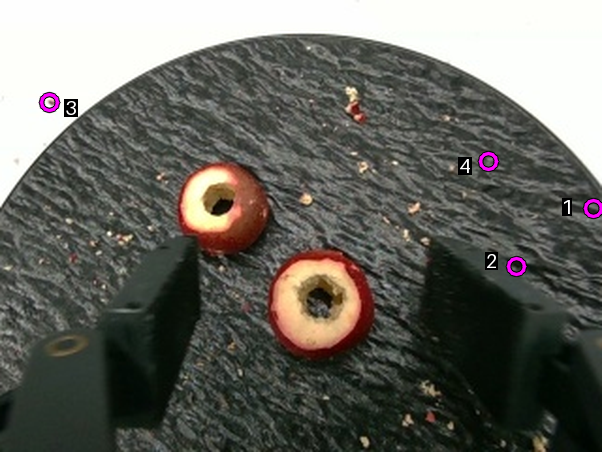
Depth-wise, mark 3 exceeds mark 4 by 5.1cm.
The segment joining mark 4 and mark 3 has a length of 18.6cm.
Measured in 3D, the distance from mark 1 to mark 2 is 2.6cm.
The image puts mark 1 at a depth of 11.9cm.
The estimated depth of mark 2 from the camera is 12.3cm.
